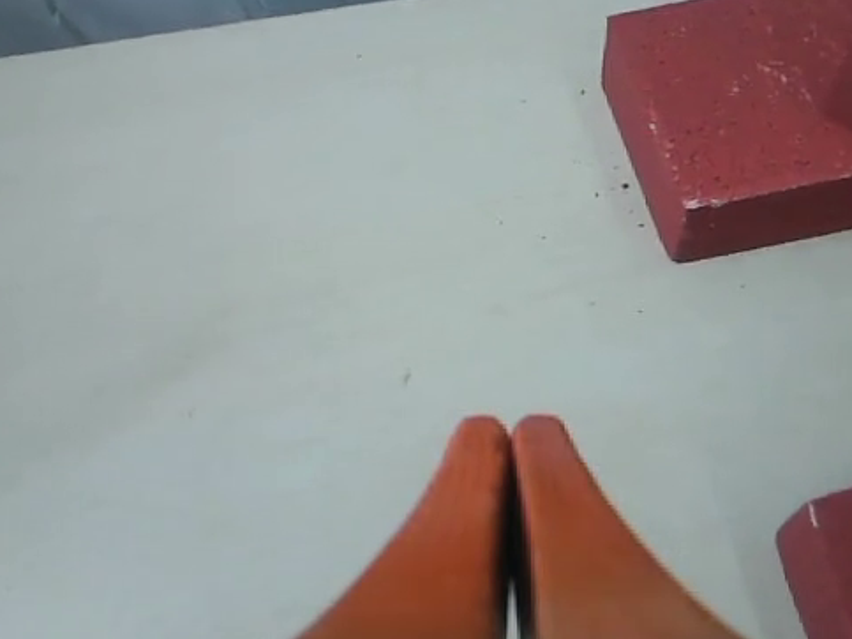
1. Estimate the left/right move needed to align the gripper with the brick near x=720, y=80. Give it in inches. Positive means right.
3.9
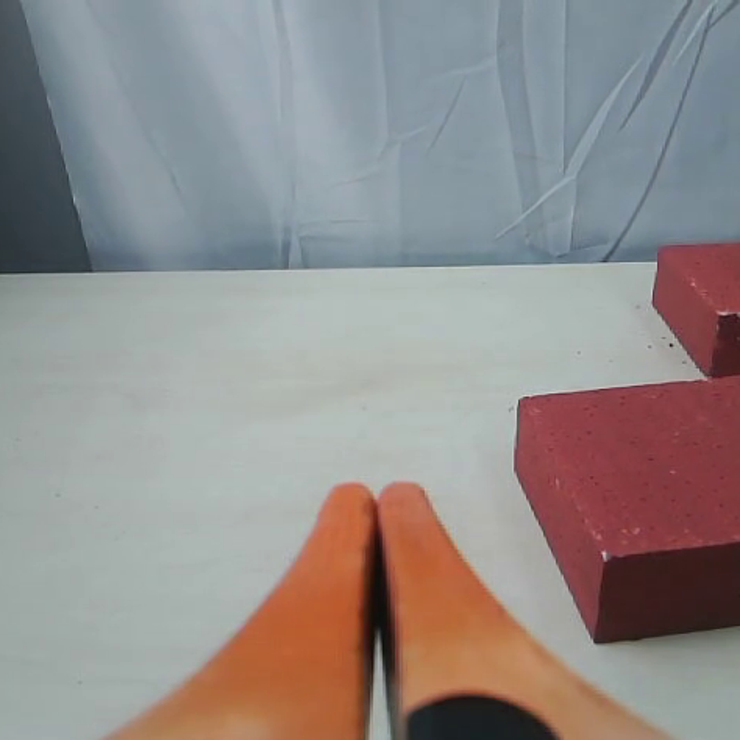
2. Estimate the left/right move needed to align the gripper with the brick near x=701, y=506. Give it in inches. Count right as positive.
5.5
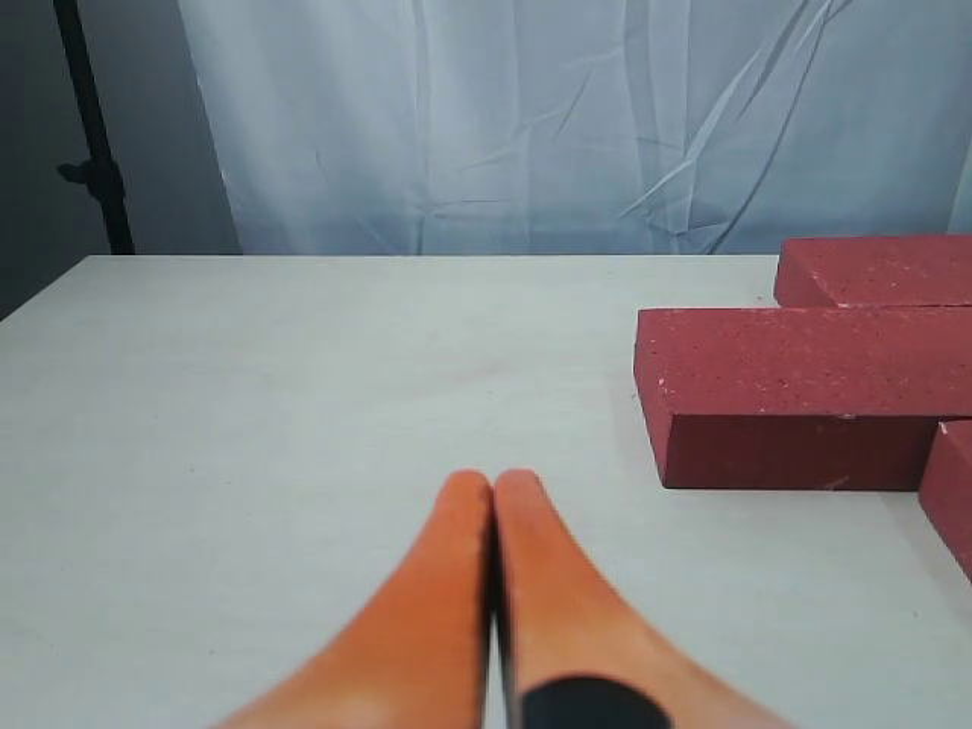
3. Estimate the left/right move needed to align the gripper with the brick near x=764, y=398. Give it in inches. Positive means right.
5.7
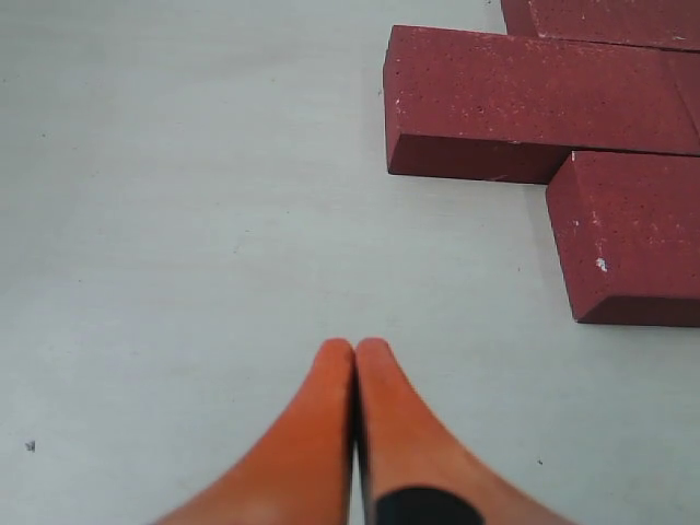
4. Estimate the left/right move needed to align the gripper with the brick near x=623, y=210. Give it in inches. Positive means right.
7.5
